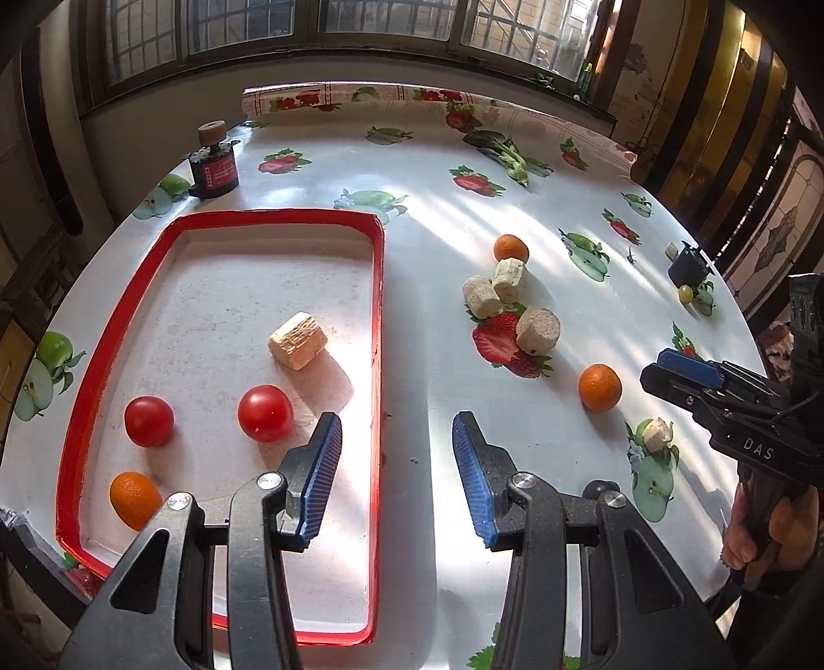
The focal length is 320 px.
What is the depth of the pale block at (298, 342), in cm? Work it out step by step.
Real span ≈ 2.8 cm
Endpoints: (283, 324), (312, 359)
Apparent span = √((312 - 283)² + (359 - 324)²) = 45 px
Distance from the camera = focal length × real span / apparent span = 320 × 2.8 / 45 = 19.9 cm
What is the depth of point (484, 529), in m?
0.07
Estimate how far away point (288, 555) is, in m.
0.13
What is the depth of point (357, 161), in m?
0.39
